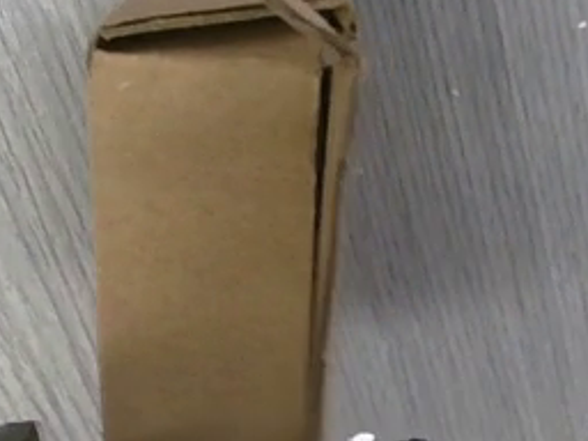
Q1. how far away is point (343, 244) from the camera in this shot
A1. 7.4 inches, roughly.

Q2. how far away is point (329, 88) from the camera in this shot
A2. 3.6 inches, roughly.

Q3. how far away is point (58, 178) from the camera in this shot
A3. 7.0 inches, roughly.

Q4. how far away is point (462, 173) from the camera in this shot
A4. 7.3 inches, roughly.

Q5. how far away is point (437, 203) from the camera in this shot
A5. 7.3 inches, roughly.

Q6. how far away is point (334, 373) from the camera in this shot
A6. 7.7 inches, roughly.

